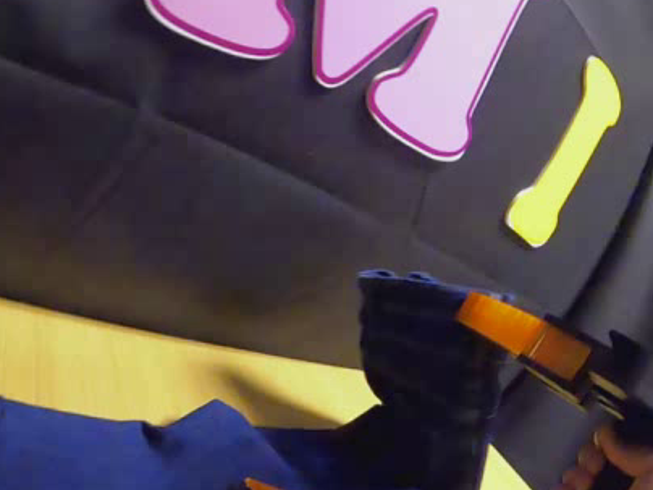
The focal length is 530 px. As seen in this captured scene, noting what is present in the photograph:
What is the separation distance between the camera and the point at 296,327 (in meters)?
0.58

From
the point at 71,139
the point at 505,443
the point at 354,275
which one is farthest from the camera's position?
the point at 505,443

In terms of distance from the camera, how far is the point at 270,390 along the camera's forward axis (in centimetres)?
53.8

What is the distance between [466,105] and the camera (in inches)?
18.37

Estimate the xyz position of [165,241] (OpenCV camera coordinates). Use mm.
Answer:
(-137, -3, 428)

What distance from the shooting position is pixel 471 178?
524mm

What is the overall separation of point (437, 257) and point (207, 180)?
0.955 ft

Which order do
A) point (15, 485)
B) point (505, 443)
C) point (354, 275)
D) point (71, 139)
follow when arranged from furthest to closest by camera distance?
point (505, 443)
point (354, 275)
point (71, 139)
point (15, 485)

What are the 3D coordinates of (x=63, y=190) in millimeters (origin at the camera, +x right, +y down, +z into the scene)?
(-197, -50, 354)

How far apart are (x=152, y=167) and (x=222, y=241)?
107 mm

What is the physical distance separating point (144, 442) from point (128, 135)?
0.26 metres

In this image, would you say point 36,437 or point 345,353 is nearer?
point 36,437

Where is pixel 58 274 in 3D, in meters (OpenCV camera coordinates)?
(-0.228, 0.029, 0.401)

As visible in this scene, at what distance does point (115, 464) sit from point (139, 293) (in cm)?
20.4

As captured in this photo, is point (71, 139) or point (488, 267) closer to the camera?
point (71, 139)

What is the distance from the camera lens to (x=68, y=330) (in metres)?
0.42

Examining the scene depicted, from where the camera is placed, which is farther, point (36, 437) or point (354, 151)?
point (354, 151)

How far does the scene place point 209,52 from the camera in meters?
0.34

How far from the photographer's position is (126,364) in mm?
428

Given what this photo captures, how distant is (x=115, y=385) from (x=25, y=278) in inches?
5.29

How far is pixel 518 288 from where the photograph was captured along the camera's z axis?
2.284 feet

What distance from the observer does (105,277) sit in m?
0.42
